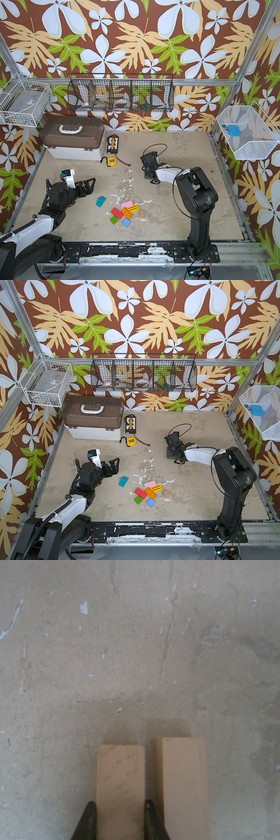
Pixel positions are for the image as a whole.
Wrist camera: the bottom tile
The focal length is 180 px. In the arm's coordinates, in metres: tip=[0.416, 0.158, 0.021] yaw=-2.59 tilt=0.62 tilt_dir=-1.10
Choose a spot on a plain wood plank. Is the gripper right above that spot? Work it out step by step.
Plain wood plank: pixel (120, 773)
Where the gripper would land: (114, 813)
Error right in the picture: about 0.002 m
Error up in the picture: about 0.020 m
Picture right, in the arm's axes = (cos(yaw), sin(yaw)) = (cos(-2.59), sin(-2.59)) = (-0.852, -0.524)
Picture up, in the arm's axes = (-sin(yaw), cos(yaw)) = (0.524, -0.852)
Move = error right * picture right + error up * picture up = 0.002 * (-0.852, -0.524) + 0.020 * (0.524, -0.852) = (0.009, -0.018) m
Target = tip + move = (0.416, 0.158) + (0.009, -0.018) = (0.425, 0.140) m
Length of the move = sqrt(0.009^2 + (-0.018)^2) = 0.02012 m
Lined up (within 0.02 m)? 0.02012 >= 0.02, so no
